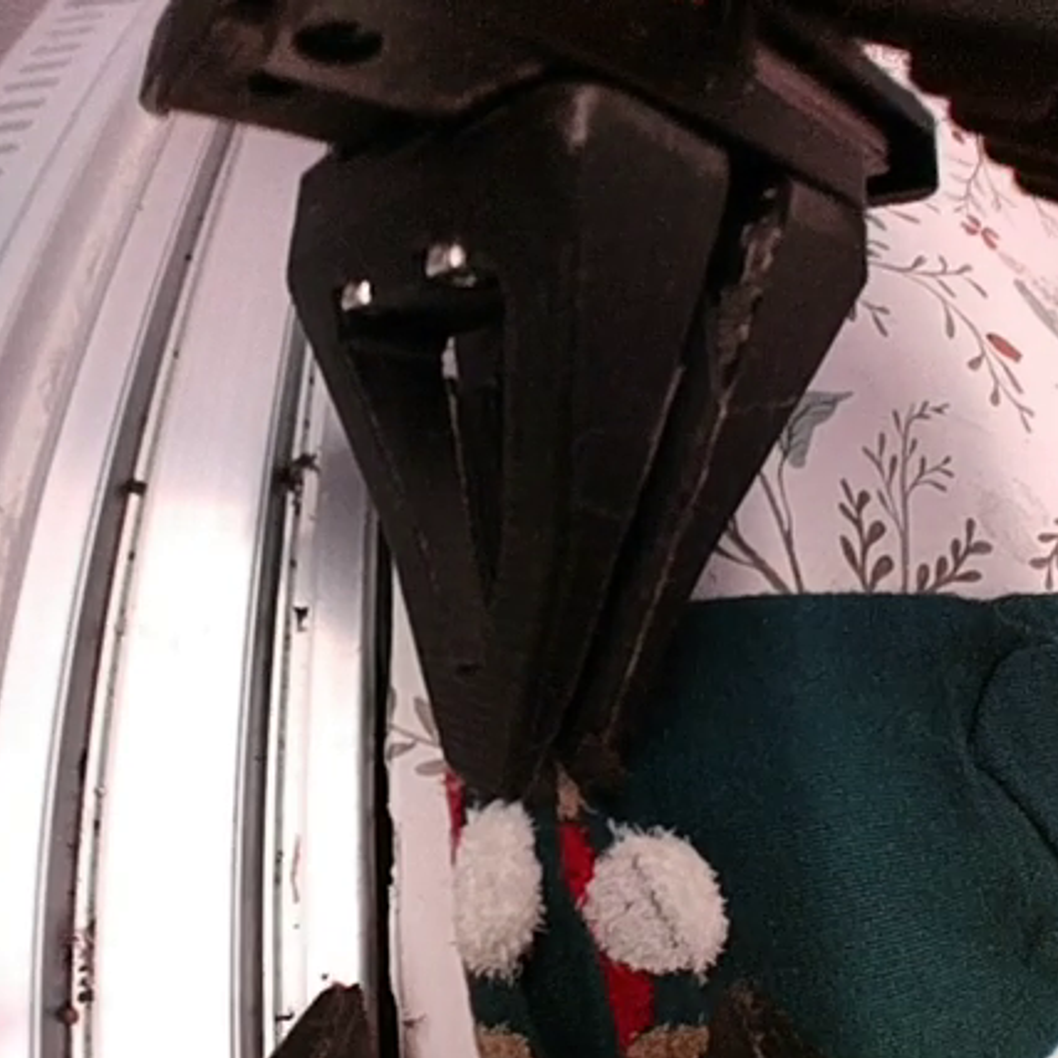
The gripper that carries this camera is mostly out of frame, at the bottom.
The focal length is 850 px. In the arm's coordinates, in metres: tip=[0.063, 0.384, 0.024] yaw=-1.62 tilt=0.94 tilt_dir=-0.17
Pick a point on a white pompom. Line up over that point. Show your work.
White pompom: at (655, 915)
Where the gripper would land: (540, 1020)
Gap right in the image ≈ 0.015 m
Gap up in the image ≈ 0.013 m
Image right, in the arm's axes = (cos(yaw), sin(yaw)) = (cos(-1.62), sin(-1.62)) = (-0.049, -0.999)
Image up, in the arm's axes = (-sin(yaw), cos(yaw)) = (0.999, -0.049)
Move = gap right · image right + gap up · image up = 0.015 · (-0.049, -0.999) + 0.013 · (0.999, -0.049) = (0.012, -0.016) m
Target = tip + move = (0.063, 0.384) + (0.012, -0.016) = (0.075, 0.368) m
Length of the move = √(0.012² + (-0.016)²) = 0.02000 m
Lined up already (within 0.02 m)? 0.02000 ≥ 0.02, so no
